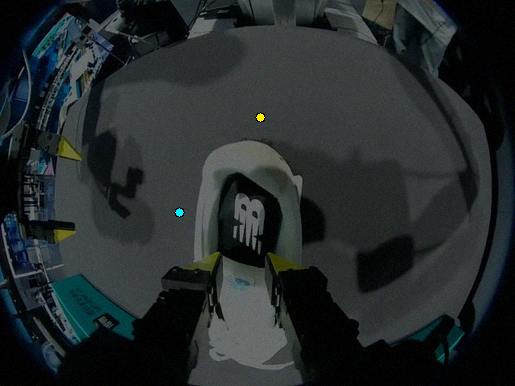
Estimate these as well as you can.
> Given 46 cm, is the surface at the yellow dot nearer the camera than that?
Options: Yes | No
Yes
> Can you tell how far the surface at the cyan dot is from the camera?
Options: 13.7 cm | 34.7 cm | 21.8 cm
21.8 cm
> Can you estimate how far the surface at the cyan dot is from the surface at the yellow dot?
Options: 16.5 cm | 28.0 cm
16.5 cm
